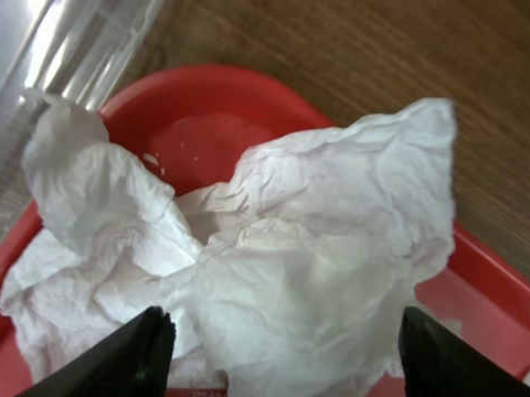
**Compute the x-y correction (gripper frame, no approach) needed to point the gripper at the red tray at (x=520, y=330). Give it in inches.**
right by 4.4 inches, down by 2.3 inches

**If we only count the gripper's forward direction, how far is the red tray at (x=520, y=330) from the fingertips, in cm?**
around 5.4 centimeters

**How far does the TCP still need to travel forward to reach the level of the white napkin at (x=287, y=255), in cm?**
around 2.4 centimeters

